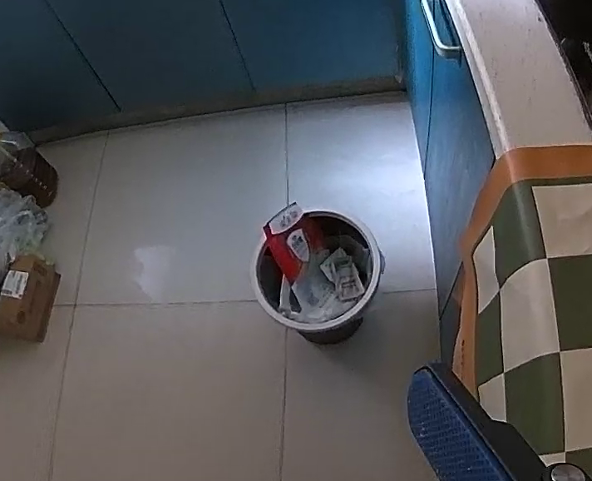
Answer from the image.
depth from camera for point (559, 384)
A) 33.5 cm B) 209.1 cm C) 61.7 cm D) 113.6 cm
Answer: A
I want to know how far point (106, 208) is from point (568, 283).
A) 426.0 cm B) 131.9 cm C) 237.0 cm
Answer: B
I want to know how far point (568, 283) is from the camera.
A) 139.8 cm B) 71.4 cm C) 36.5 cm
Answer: C
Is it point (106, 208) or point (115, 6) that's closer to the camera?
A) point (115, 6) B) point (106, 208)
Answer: A
